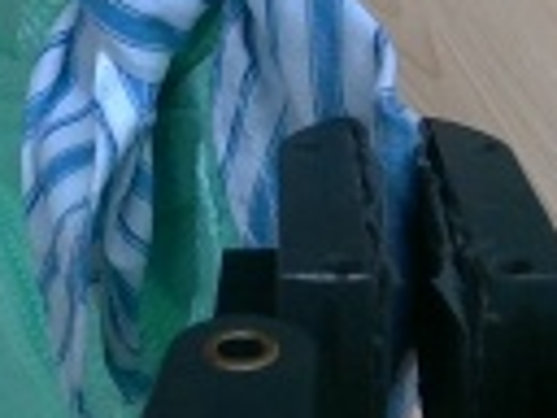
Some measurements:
How far back from the lens is the point at (141, 154)?
0.107 metres
Checking: how far is the point at (137, 111) from my camera right now?
0.103 metres
Where along the depth axis is the point at (211, 84), counting from the camera?
0.102 metres
Range to the point at (389, 320)?
0.082 metres
Estimate the camera's range to the point at (228, 398).
0.064 metres
Estimate the distance from the camera to the point at (285, 128).
0.093 metres
Depth estimate for the point at (232, 263), please.
0.083 metres
Based on this photo, what's the distance between the point at (389, 320) and the point at (137, 111)?
0.038 metres
